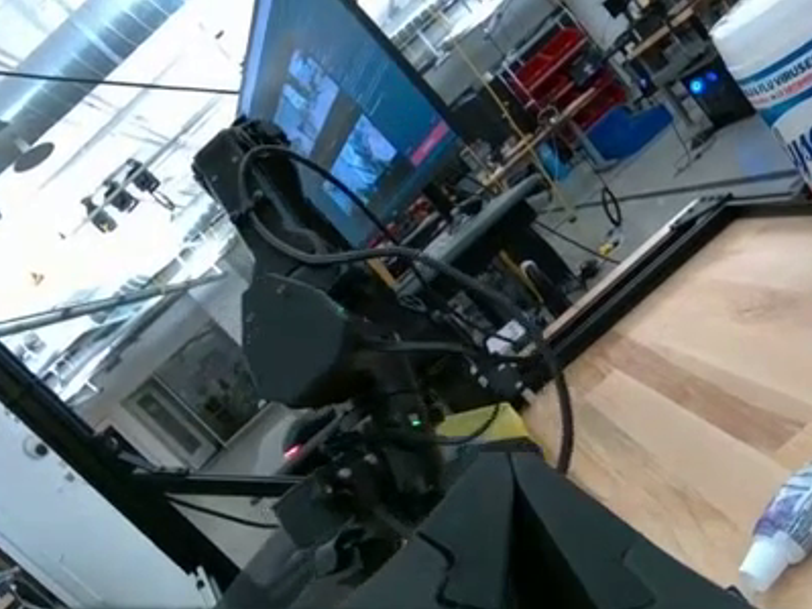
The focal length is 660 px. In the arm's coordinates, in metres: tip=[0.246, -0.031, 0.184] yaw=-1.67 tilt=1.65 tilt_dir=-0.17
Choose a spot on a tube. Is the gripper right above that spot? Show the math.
Tube: pixel (804, 508)
Spot straight below the gripper: below the picture
Error right in the picture ≈ 0.059 m
Error up in the picture ≈ 0.193 m
Picture right, in the arm's axes = (cos(yaw), sin(yaw)) = (cos(-1.67), sin(-1.67)) = (-0.099, -0.995)
Picture up, in the arm's axes = (-sin(yaw), cos(yaw)) = (0.995, -0.099)
Move = error right · picture right + error up · picture up = 0.059 · (-0.099, -0.995) + 0.193 · (0.995, -0.099) = (0.186, -0.078) m
New position = tip + move = (0.246, -0.031) + (0.186, -0.078) = (0.432, -0.109) m
Length of the move = √(0.186² + (-0.078)²) = 0.202 m
Lined up (within 0.02 m)? 0.202 ≥ 0.02, so no
